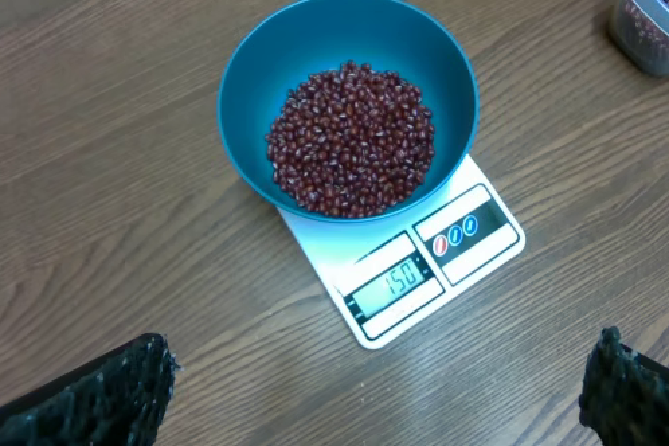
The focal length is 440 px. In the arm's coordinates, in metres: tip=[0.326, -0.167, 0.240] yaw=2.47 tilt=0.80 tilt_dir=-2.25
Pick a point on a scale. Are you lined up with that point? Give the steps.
Scale: pixel (470, 233)
Spot straight below the gripper: (378, 362)
Gap right in the picture ≈ 0.070 m
Gap up in the picture ≈ 0.097 m
Picture right, in the arm's axes = (cos(yaw), sin(yaw)) = (cos(2.47), sin(2.47)) = (-0.783, 0.622)
Picture up, in the arm's axes = (-sin(yaw), cos(yaw)) = (-0.622, -0.783)
Move = gap right × picture right + gap up × picture up = 0.070 × (-0.783, 0.622) + 0.097 × (-0.622, -0.783) = (-0.115, -0.032) m
Goal = tip + move = (0.326, -0.167) + (-0.115, -0.032) = (0.211, -0.199) m
Distance to move = √((-0.115)² + (-0.032)²) = 0.119 m
Lined up (within 0.02 m)? 0.119 ≥ 0.02, so no
